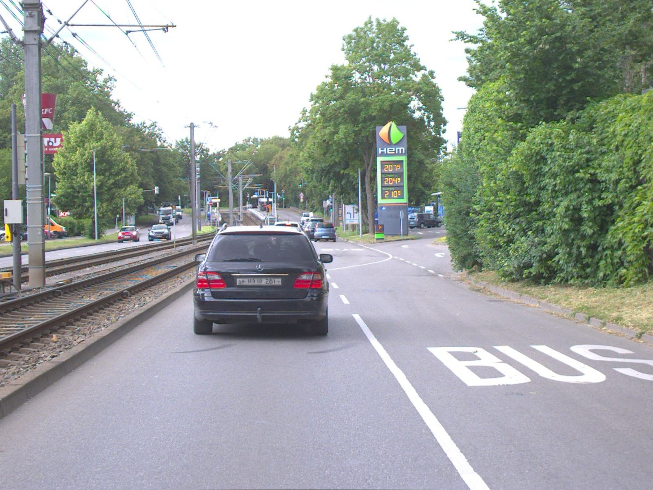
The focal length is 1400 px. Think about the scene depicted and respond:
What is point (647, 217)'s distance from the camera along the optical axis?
23951 mm

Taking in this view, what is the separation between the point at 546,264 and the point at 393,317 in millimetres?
5815

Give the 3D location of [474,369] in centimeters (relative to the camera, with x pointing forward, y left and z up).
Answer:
(1471, -155, -130)

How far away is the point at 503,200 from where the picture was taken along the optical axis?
29649 mm

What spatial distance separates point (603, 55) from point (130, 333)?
41.7ft

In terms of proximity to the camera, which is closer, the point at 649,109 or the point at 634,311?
the point at 634,311

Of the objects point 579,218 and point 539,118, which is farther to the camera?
point 539,118

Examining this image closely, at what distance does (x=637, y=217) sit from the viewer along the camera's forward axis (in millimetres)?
24444

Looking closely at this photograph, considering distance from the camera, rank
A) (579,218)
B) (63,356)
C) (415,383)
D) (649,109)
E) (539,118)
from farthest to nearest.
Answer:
(539,118)
(579,218)
(649,109)
(63,356)
(415,383)

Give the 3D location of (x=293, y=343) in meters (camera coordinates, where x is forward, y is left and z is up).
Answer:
(17.83, 0.42, -1.25)

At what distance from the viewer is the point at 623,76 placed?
31064 millimetres

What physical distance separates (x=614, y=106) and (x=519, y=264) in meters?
4.63

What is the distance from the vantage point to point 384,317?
74.2 feet

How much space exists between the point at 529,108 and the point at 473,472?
2032cm

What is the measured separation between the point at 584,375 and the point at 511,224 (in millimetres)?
15727

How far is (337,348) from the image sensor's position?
1715 centimetres

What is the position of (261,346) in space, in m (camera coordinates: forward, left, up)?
(17.37, 0.80, -1.25)

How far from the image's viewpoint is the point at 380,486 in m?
8.18

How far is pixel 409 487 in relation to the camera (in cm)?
820

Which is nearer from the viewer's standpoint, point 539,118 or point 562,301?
point 562,301

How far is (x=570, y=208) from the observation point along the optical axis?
84.6ft

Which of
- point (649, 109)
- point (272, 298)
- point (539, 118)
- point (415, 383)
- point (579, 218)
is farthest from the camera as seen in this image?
point (539, 118)

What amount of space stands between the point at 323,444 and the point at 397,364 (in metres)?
5.56
